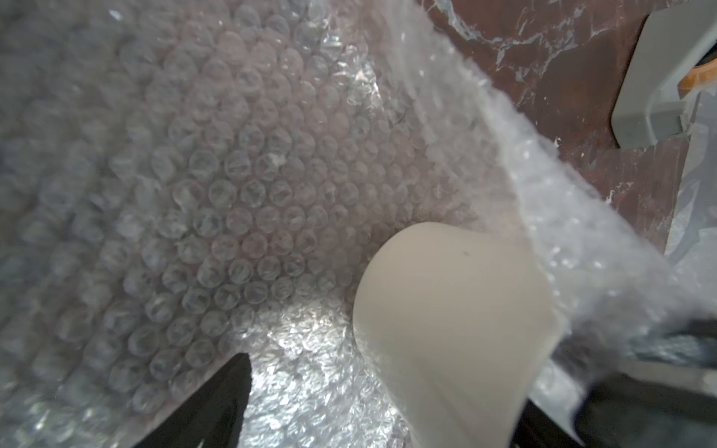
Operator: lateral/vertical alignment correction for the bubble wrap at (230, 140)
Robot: left: 0.046 metres; up: 0.072 metres
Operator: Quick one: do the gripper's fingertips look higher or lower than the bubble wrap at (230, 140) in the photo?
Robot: lower
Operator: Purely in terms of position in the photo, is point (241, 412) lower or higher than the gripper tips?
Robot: lower
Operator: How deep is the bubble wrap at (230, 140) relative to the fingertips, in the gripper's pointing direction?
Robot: 0.032 metres
